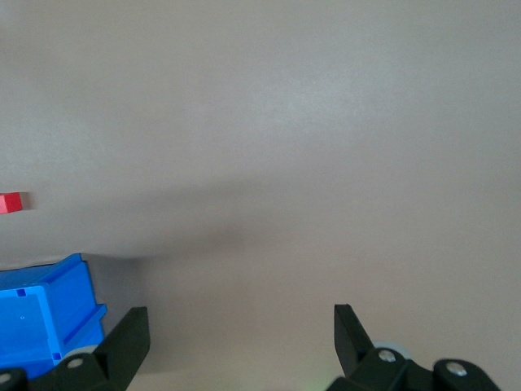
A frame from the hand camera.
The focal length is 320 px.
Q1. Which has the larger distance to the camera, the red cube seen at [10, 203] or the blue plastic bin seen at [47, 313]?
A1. red cube

